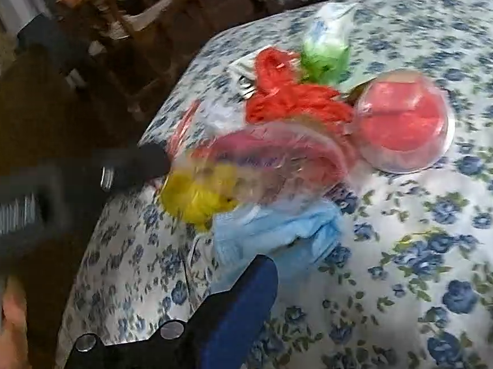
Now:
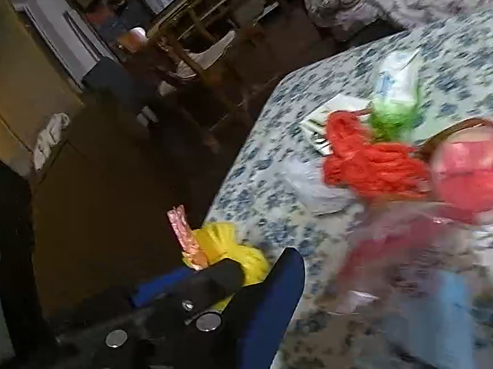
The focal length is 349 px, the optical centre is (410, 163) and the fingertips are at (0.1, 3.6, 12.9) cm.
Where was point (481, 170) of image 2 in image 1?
[406, 110]
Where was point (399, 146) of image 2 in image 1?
[325, 88]
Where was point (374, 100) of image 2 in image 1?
[306, 41]
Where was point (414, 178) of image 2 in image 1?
[336, 120]
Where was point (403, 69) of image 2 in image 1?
[337, 19]
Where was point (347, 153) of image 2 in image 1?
[272, 90]
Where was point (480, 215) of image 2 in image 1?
[401, 158]
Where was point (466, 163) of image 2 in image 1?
[391, 102]
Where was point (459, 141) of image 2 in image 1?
[386, 81]
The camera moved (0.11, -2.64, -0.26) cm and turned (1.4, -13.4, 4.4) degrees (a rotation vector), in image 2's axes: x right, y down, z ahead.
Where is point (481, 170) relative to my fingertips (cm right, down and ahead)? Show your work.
In image 1: (406, 110)
Lens distortion: small
Corrected for the turn = (406, 110) rotated by (-1.4, 13.4, -4.4) degrees = (485, 115)
Parallax in y = 115 - 170 = -55 px
Pixels from centre = 115 - 163 = -48 px
Depth = (focal length × move down - pixels from centre × move ahead) / parallax = (349 × (-2.64) - (-48) × (-0.26)) / (-55) = (-921.36 - 12.48) / (-55) = -933.84 / (-55) = 17.0 cm
Right of the camera = (x - centre x) × depth / focal length = (481 - 410) × 17.0 / 349 = 3.5 cm
Down from the camera = (y - centre y) × depth / focal length = (170 - 163) × 17.0 / 349 = 0.3 cm
From the fingertips = (right, down, depth) - fingertips = (3.5, 0.3, 17.0) - (0.1, 3.6, 12.9) = (3.4, -3.3, 4.1) cm
Is that point where the fingertips would close? no
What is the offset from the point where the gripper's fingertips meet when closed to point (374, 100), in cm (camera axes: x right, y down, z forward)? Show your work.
In image 1: (306, 41)
Lens distortion: too large to triangulate
Depth by eye ≈ 20.1 cm
Right of the camera = (x - centre x) × depth / focal length = (374 - 410) × 20.1 / 349 = -2.1 cm
Down from the camera = (y - centre y) × depth / focal length = (100 - 163) × 20.1 / 349 = -3.6 cm
From the fingertips = (right, down, depth) - fingertips = (-2.1, -3.6, 20.1) - (0.1, 3.6, 12.9) = (-2.2, -7.2, 7.2) cm
Is that point where the fingertips would close? no
